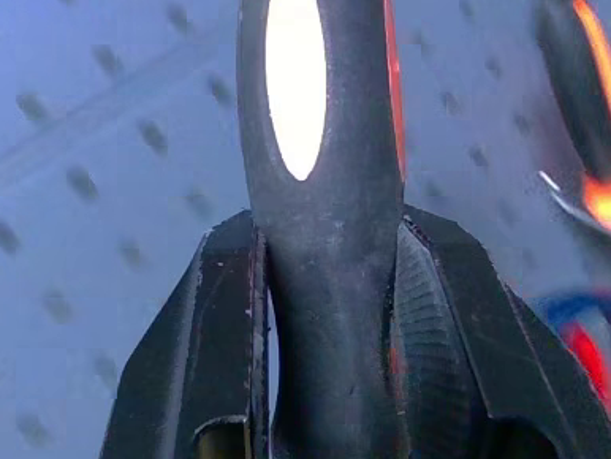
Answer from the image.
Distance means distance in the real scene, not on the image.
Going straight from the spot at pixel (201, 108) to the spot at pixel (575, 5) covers 152 millimeters.
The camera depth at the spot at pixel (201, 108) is 194 millimeters.
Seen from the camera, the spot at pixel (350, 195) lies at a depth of 90 millimeters.
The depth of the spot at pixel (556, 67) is 240 millimeters.
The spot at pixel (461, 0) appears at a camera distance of 233 millimeters.
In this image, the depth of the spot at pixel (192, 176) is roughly 196 millimeters.
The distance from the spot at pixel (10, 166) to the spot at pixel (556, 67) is 198 millimeters.
